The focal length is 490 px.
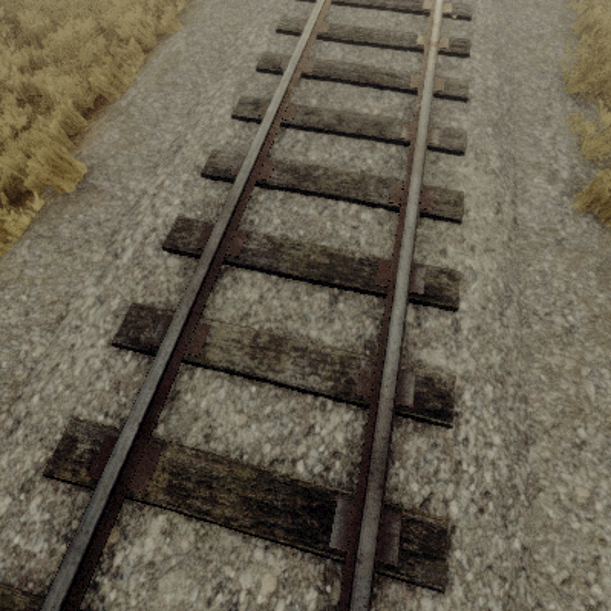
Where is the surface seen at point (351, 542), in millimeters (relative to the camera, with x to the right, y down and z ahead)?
(255, 1379, 2900)

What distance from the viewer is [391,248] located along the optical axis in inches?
171

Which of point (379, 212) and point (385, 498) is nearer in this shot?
point (385, 498)

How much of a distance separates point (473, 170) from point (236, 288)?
2.74m

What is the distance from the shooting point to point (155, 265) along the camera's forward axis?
13.4 ft

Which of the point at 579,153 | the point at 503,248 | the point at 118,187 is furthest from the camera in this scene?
the point at 579,153

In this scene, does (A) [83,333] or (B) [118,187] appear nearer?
(A) [83,333]

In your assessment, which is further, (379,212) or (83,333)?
(379,212)

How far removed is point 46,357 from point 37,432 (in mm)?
655

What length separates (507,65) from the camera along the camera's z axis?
6.48m

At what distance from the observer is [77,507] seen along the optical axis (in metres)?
2.94

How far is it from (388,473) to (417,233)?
219 cm

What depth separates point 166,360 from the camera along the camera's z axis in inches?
130

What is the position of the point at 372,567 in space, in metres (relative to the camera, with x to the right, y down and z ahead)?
(0.35, 1.41, 2.69)

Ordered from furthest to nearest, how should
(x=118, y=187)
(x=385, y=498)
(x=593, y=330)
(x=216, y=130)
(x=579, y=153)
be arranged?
(x=579, y=153)
(x=216, y=130)
(x=118, y=187)
(x=593, y=330)
(x=385, y=498)

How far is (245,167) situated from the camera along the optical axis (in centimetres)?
451

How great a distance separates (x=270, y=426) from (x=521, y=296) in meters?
2.47

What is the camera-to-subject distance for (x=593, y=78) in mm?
5796

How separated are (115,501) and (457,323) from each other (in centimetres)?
275

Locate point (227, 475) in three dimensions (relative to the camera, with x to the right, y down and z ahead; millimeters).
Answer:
(-504, 1071, 3077)

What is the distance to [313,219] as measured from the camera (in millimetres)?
4492

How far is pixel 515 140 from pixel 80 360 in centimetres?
502

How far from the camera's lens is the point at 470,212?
4.68 m
